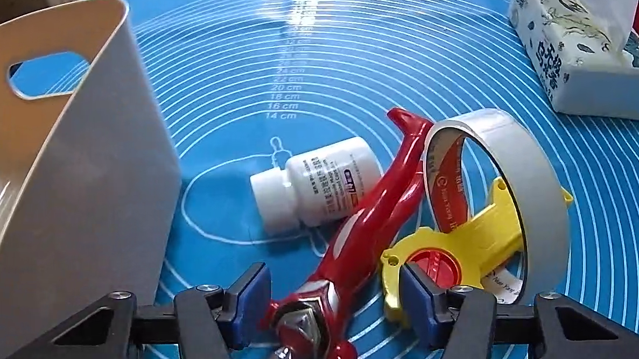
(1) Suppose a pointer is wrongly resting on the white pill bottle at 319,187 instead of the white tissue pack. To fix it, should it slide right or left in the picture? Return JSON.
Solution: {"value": "right"}
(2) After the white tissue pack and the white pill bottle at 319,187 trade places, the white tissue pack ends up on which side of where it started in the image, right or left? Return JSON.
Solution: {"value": "left"}
